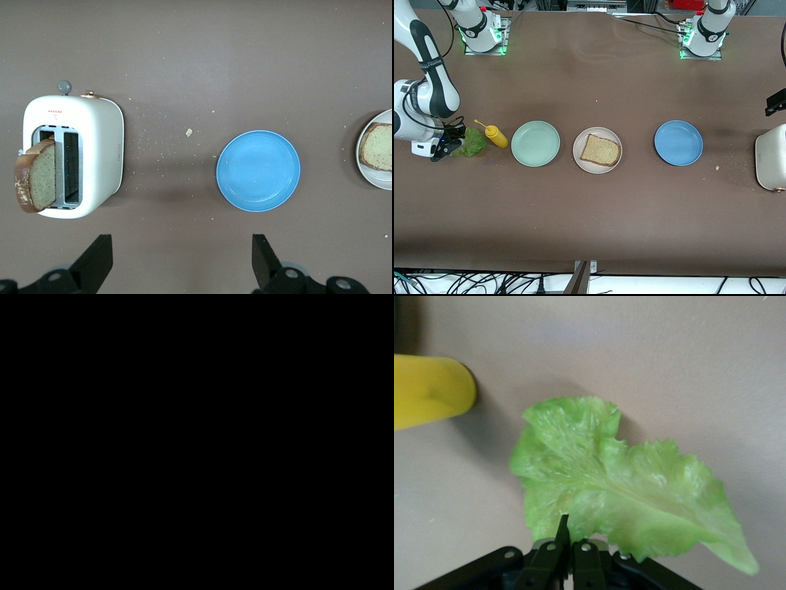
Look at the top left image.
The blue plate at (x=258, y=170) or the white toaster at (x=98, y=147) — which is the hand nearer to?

white toaster

